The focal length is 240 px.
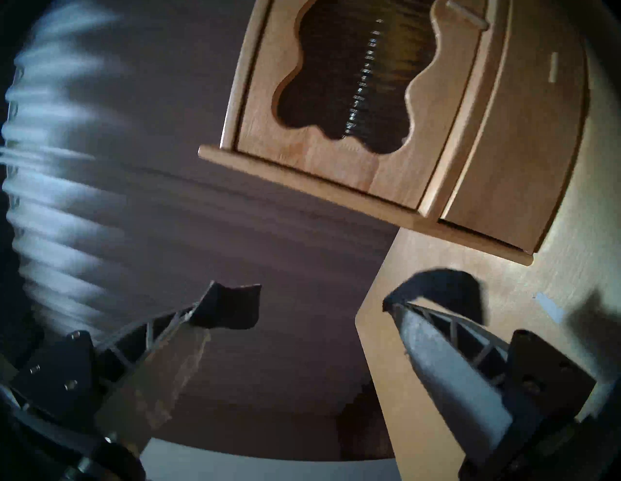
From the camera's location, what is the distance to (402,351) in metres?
0.44

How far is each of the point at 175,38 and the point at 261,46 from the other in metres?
1.00

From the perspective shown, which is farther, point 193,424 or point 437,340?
point 193,424

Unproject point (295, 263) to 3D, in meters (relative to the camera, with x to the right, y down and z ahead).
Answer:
(-0.060, 0.122, 1.196)

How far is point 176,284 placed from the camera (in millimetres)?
1269

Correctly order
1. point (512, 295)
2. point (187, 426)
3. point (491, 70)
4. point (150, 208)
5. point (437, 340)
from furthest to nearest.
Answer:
point (187, 426)
point (150, 208)
point (512, 295)
point (491, 70)
point (437, 340)

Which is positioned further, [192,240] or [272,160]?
[192,240]

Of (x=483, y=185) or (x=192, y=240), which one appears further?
(x=192, y=240)

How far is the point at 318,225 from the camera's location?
1.11 metres

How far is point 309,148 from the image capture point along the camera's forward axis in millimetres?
221

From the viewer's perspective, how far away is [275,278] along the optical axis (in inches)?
48.53

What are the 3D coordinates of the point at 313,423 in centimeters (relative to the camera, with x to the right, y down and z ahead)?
(5.3, 151.6, 177.4)

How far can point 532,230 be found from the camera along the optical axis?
0.21 m

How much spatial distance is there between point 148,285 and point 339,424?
183.6cm

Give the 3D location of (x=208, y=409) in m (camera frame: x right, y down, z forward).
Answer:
(-0.773, 1.327, 1.643)

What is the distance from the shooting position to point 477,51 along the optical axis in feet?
0.54

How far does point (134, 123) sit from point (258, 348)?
1395 millimetres

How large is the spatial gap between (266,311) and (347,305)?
457mm

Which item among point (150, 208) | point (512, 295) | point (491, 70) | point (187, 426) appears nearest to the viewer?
point (491, 70)

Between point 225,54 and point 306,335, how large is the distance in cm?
145.9

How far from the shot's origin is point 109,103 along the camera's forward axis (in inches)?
34.98

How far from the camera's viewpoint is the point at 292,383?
1.59 meters

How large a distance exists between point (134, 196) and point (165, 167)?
0.24 m
